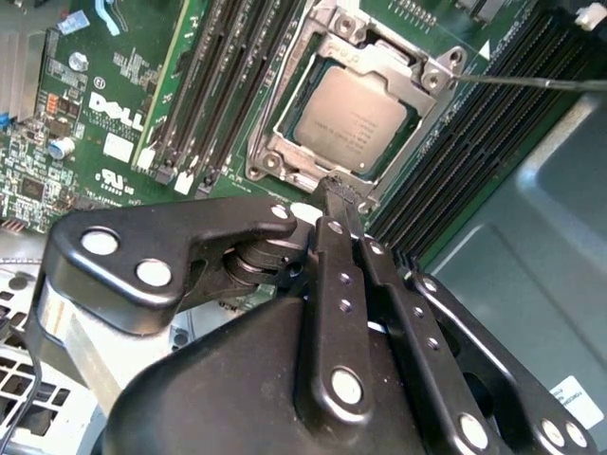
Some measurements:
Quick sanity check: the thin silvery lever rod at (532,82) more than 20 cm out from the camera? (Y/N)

N.

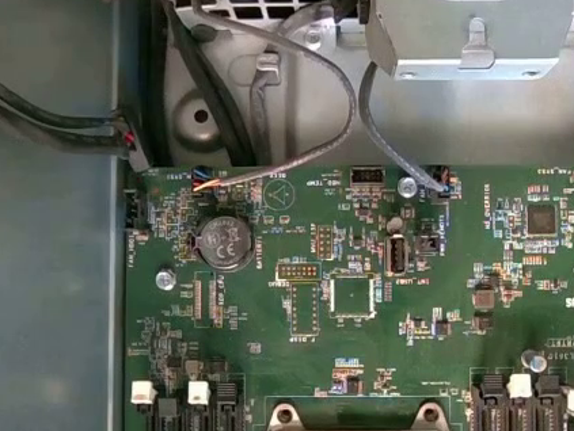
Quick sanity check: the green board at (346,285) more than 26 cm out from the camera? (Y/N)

N.

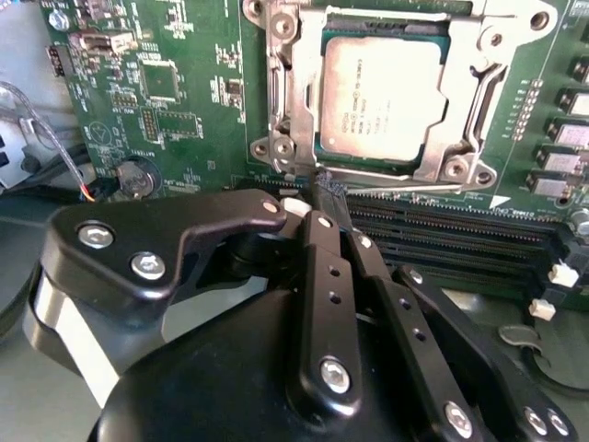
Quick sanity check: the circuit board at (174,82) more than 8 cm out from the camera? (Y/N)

Y.

